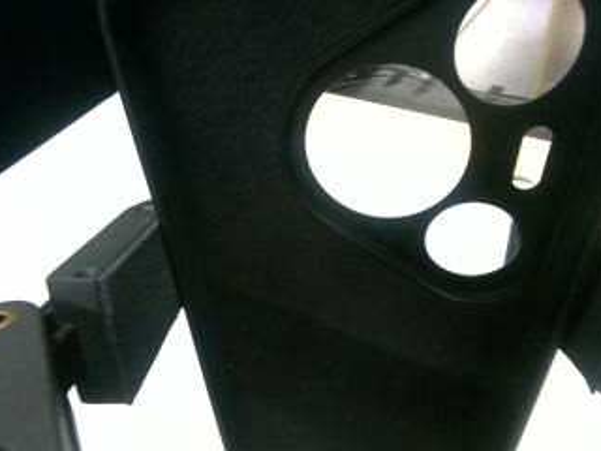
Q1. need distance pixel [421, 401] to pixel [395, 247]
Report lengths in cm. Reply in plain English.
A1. The straight-line distance between pixel [421, 401] and pixel [395, 247] is 3.8 cm.

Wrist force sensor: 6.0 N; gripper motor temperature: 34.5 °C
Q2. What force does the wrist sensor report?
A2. The wrist sensor reports a force of 6.0 N.

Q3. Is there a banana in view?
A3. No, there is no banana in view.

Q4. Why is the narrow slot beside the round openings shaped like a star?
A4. It isn't a star; the narrow slot is an elongated shape with rounded ends.

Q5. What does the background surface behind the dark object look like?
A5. It is a bright, plain white surface.

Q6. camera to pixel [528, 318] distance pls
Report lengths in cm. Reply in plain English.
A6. In camera coordinates, pixel [528, 318] has a depth of 7.9 cm.

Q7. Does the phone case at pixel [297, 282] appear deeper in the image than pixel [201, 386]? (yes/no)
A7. no

